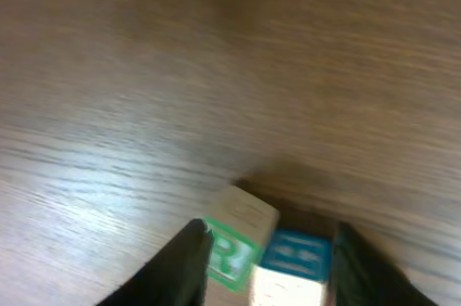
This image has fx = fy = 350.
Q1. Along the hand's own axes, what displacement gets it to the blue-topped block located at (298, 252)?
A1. 1 inch to the right, 2 inches down, 2 inches forward

